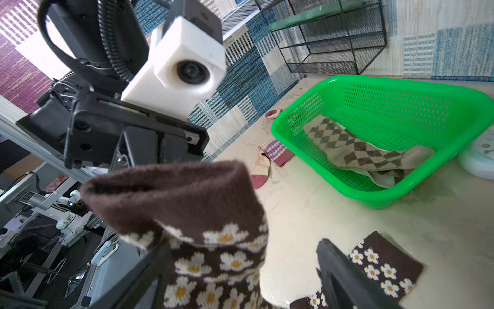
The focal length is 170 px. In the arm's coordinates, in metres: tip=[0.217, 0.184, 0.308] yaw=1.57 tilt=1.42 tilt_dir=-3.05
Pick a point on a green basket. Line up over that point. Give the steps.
Green basket: pixel (374, 198)
Going straight down, the gripper lands at: (257, 263)
Error right in the image ≈ 0.116 m
Error up in the image ≈ 0.132 m
Image right, in the arm's axes = (cos(yaw), sin(yaw)) = (cos(1.57), sin(1.57)) = (0.001, 1.000)
Image up, in the arm's axes = (-sin(yaw), cos(yaw)) = (-1.000, 0.001)
Move = error right × image right + error up × image up = 0.116 × (0.001, 1.000) + 0.132 × (-1.000, 0.001) = (-0.132, 0.116) m
Target = tip + move = (0.217, 0.184) + (-0.132, 0.116) = (0.085, 0.300) m
Distance to move = √((-0.132)² + 0.116²) = 0.176 m
Lined up before the move (within 0.02 m)? 0.176 ≥ 0.02, so no
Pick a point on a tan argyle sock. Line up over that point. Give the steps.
Tan argyle sock: pixel (355, 149)
Going straight down, the gripper lands at: (257, 263)
Error right in the image ≈ 0.153 m
Error up in the image ≈ 0.281 m
Image right, in the arm's axes = (cos(yaw), sin(yaw)) = (cos(1.57), sin(1.57)) = (0.001, 1.000)
Image up, in the arm's axes = (-sin(yaw), cos(yaw)) = (-1.000, 0.001)
Move = error right × image right + error up × image up = 0.153 × (0.001, 1.000) + 0.281 × (-1.000, 0.001) = (-0.281, 0.153) m
Target = tip + move = (0.217, 0.184) + (-0.281, 0.153) = (-0.064, 0.337) m
Distance to move = √((-0.281)² + 0.153²) = 0.320 m
Lined up before the move (within 0.02 m)? 0.320 ≥ 0.02, so no
